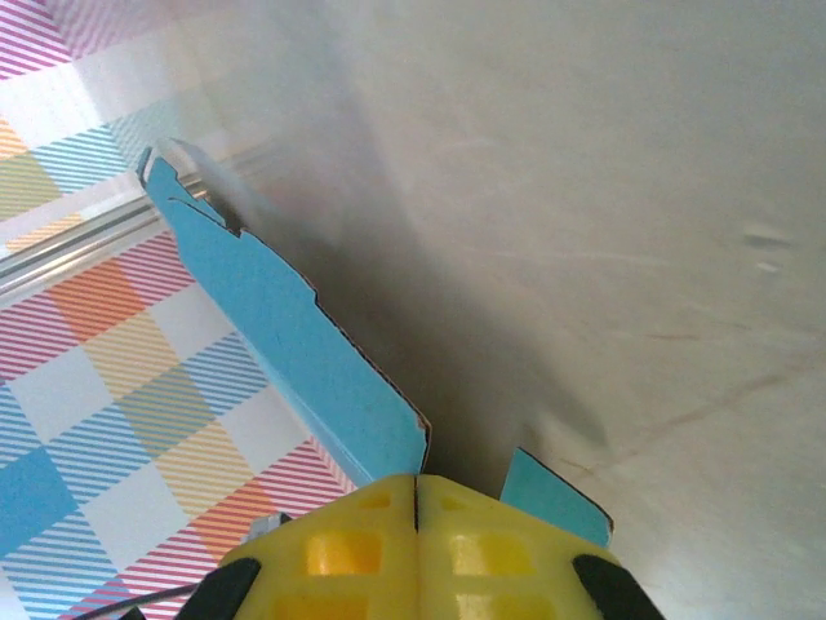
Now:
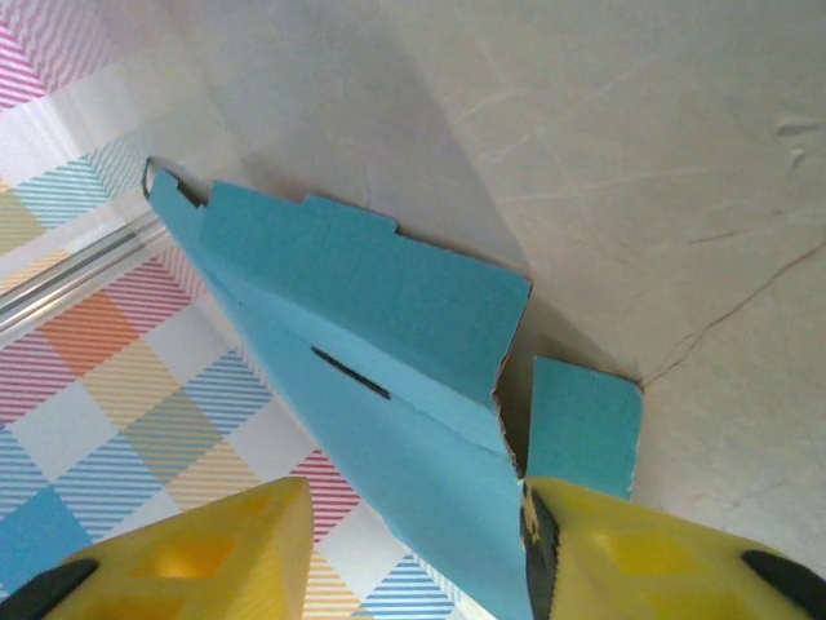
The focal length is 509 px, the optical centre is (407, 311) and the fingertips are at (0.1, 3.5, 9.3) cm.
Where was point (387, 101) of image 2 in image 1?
[358, 127]
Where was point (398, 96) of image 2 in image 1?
[367, 123]
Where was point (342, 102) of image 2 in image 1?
[318, 120]
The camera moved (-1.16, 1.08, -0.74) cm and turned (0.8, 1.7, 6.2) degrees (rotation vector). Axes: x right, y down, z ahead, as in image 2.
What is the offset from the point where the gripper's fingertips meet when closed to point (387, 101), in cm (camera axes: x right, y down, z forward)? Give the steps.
In image 1: (358, 127)
Lens distortion: small
Without the rotation = (358, 127) rotated by (-0.8, -1.7, -6.2) degrees = (324, 141)
Shift in x = 324 - 387 = -63 px
Pixels from centre = 324 - 407 = -83 px
Depth = (focal length * move right - pixels from centre * move ahead) / shift = (509 * (-1.16) - (-83) * (-0.74)) / (-63) = (-590.44 - 61.42) / (-63) = -651.86 / (-63) = 10.3 cm
Right of the camera = (x - centre x) * depth / focal length = (387 - 407) * 10.3 / 509 = -0.4 cm
Down from the camera = (y - centre y) * depth / focal length = (101 - 311) * 10.3 / 509 = -4.2 cm
Offset = (right, down, depth) - fingertips = (-0.4, -4.2, 10.3) - (0.1, 3.5, 9.3) = (-0.5, -7.7, 1.0) cm
Is that point where the fingertips would close? no
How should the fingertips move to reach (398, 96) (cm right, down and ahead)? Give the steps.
In image 1: (367, 123)
Lens distortion: small
Without the rotation = (367, 123) rotated by (-0.8, -1.7, -6.2) degrees = (332, 137)
Shift in x = 332 - 398 = -66 px
Pixels from centre = 332 - 407 = -75 px
Depth = (focal length * move right - pixels from centre * move ahead) / shift = (509 * (-1.16) - (-75) * (-0.74)) / (-66) = (-590.44 - 55.5) / (-66) = -645.94 / (-66) = 9.8 cm
Right of the camera = (x - centre x) * depth / focal length = (398 - 407) * 9.8 / 509 = -0.2 cm
Down from the camera = (y - centre y) * depth / focal length = (96 - 311) * 9.8 / 509 = -4.1 cm
Offset = (right, down, depth) - fingertips = (-0.2, -4.1, 9.8) - (0.1, 3.5, 9.3) = (-0.3, -7.6, 0.5) cm
Is that point where the fingertips would close? no
